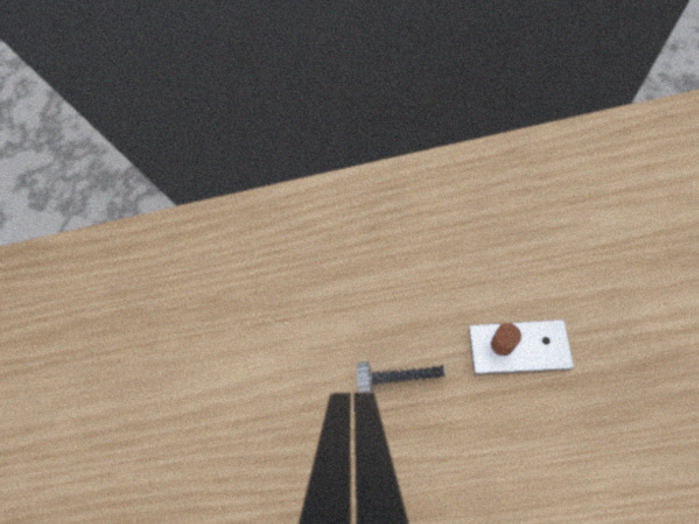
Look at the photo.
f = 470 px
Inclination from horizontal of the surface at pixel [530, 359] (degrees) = 0
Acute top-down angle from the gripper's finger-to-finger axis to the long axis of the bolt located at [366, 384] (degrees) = 4
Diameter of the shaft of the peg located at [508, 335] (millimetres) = 16
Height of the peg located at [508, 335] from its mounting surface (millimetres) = 28
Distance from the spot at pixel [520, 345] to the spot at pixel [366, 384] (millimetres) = 105
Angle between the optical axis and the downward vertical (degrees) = 24
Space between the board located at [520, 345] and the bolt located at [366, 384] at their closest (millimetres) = 19
